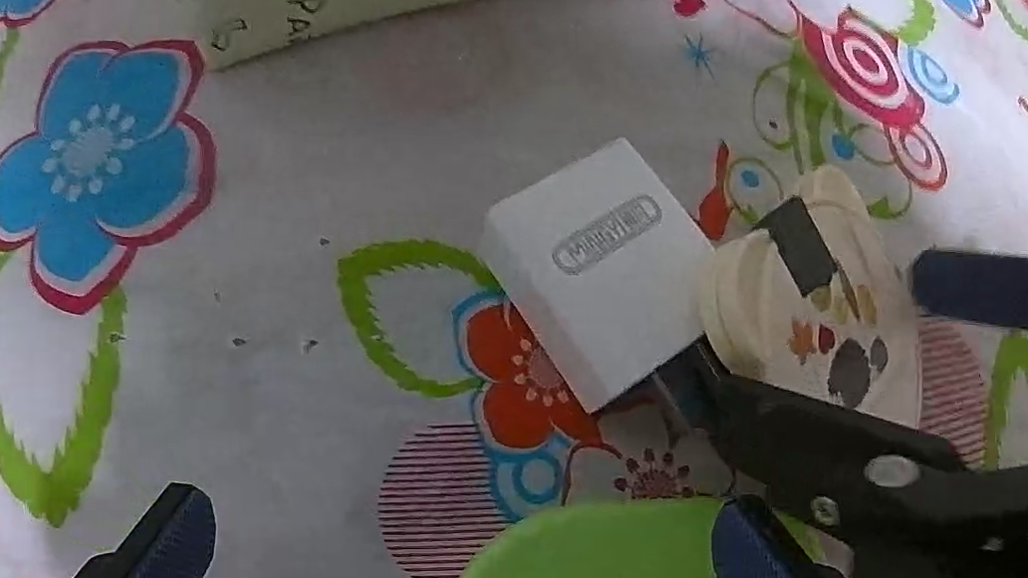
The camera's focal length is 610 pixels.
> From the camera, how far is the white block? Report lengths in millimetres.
119 mm
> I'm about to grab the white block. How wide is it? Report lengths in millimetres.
41 mm
